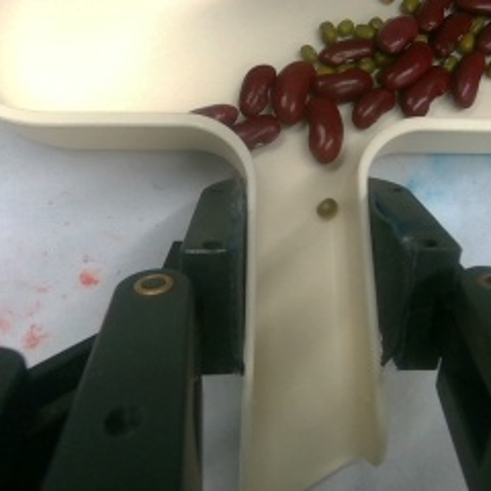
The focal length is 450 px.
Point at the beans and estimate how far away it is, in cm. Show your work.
Location: (397, 62)
Opposite edges: (388, 87), (429, 46)
Size in pixels = √((429 − 388)² + (87 − 46)²) = 58 px
Actual size ≈ 1.5 cm
Depth = focal length × actual size ÷ size in pixels = 450 × 1.5 ÷ 58 = 11.6 cm
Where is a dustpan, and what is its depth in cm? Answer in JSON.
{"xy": [152, 62], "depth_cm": 11.1}
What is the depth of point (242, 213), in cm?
8.3
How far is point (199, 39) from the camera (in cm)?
11.3
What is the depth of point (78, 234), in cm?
10.9
